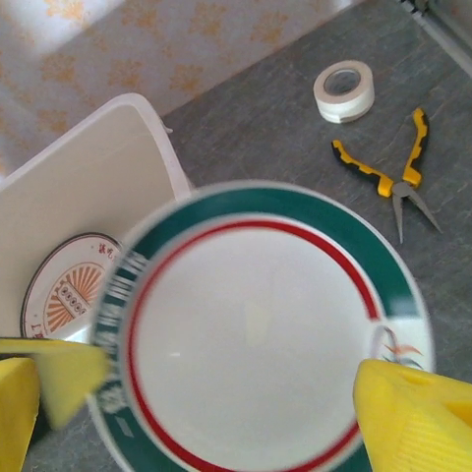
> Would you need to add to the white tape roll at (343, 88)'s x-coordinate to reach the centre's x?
no
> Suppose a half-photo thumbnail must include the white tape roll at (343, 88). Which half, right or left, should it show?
right
